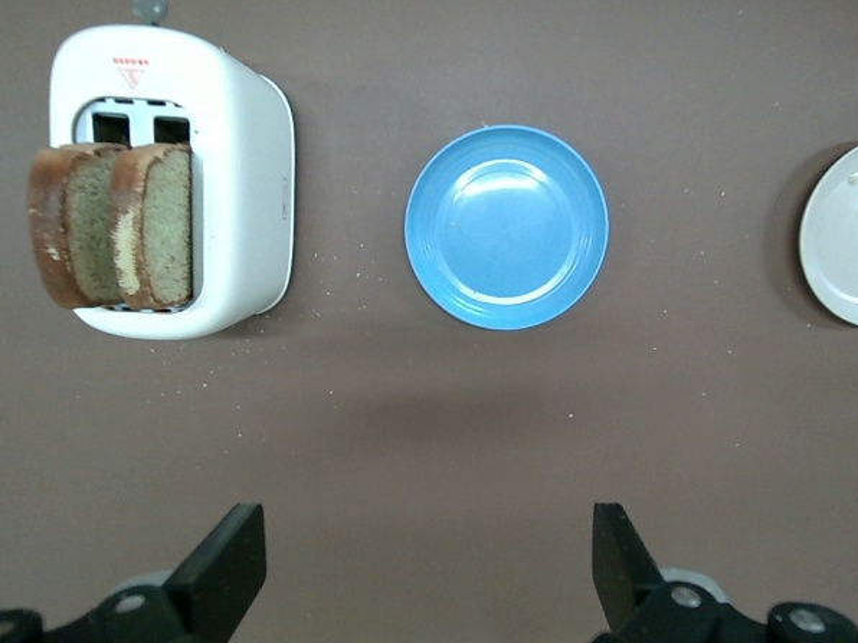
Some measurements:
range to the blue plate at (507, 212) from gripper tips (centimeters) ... 42.6
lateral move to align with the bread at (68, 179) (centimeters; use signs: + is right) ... -22.4
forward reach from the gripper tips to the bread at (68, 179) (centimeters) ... 17.2
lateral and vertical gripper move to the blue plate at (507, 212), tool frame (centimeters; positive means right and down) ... (5.1, -11.9)
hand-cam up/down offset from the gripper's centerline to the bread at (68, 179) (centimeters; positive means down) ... -12.1
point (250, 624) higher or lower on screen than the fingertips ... lower
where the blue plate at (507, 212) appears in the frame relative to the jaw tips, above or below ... above
